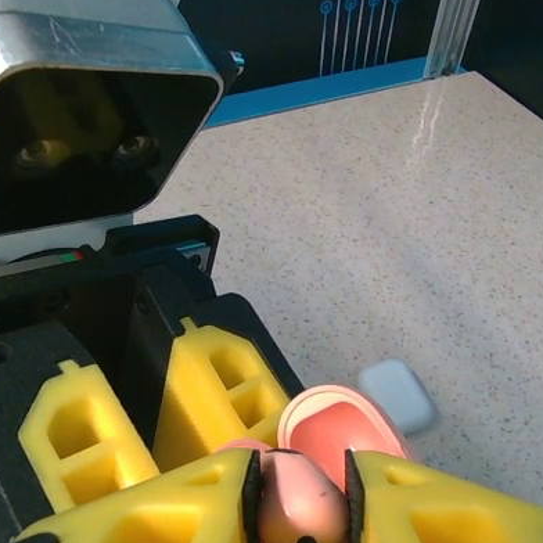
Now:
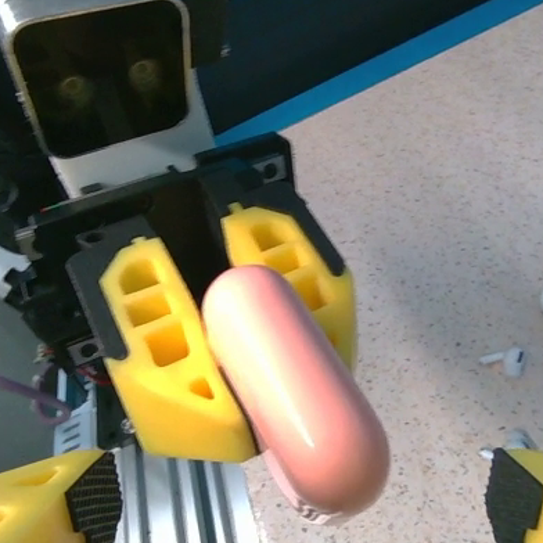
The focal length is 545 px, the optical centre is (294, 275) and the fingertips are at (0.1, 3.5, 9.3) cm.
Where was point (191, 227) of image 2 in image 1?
[98, 325]
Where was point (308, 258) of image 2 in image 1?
[276, 402]
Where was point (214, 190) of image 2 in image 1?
[157, 296]
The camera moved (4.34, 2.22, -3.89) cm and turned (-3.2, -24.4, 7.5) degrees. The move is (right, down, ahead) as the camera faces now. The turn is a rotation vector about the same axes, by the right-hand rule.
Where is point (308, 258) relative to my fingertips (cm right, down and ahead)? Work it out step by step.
In image 1: (276, 402)
Lens distortion: small
Without the rotation = (276, 402) rotated by (3.2, 24.4, -7.5) degrees = (535, 365)
Disparity in x = 535 - 308 = 227 px
Pixels from centre = 535 - 294 = 241 px
Depth = (focal length * move right - pixels from centre * move ahead) / disparity = (545 * 4.34 - 241 * (-3.89)) / 227 = (2365.3 - (-937.49)) / 227 = 3302.79 / 227 = 14.5 cm
Right of the camera = (x - centre x) * depth / focal length = (308 - 294) * 14.5 / 545 = 0.4 cm
Down from the camera = (y - centre y) * depth / focal length = (258 - 275) * 14.5 / 545 = -0.5 cm
From the fingertips = (right, down, depth) - fingertips = (0.4, -0.5, 14.5) - (0.1, 3.5, 9.3) = (0.3, -4.0, 5.2) cm
Would the fingertips close on that exact spot? no
